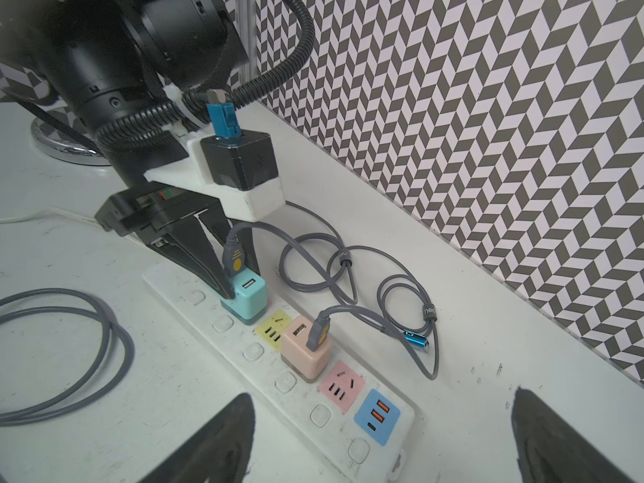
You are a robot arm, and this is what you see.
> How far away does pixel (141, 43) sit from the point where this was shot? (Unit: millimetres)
198 mm
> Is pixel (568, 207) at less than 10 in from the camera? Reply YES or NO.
NO
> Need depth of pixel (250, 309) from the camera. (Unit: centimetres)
27.5 cm
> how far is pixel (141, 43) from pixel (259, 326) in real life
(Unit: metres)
0.227 m
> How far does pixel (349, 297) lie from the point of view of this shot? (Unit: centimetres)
37.3 cm
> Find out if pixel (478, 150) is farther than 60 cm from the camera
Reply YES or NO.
NO
